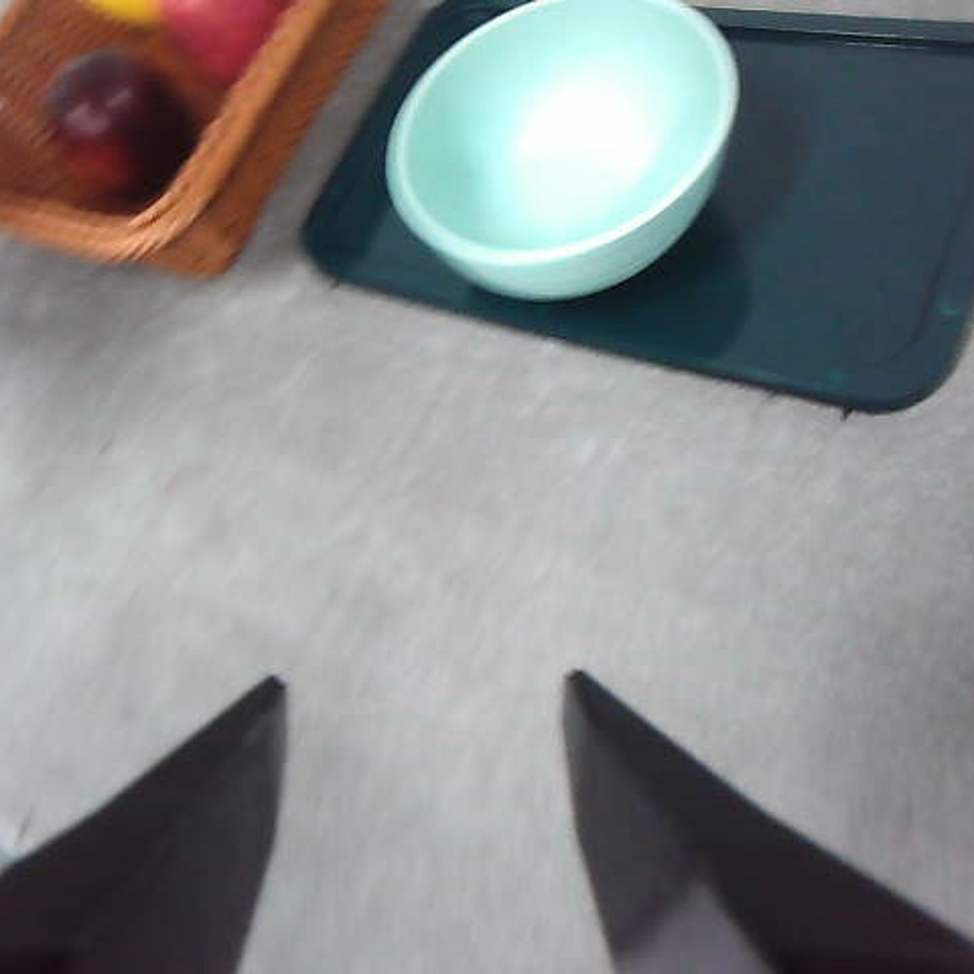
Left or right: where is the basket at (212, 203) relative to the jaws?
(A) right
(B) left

(B)

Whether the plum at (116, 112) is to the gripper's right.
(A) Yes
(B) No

(B)

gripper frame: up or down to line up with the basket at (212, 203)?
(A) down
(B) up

(B)

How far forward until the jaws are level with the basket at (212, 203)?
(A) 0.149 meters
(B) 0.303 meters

(B)

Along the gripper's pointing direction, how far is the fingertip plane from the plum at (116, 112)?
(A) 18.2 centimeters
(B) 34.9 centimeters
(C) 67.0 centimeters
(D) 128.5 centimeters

(B)

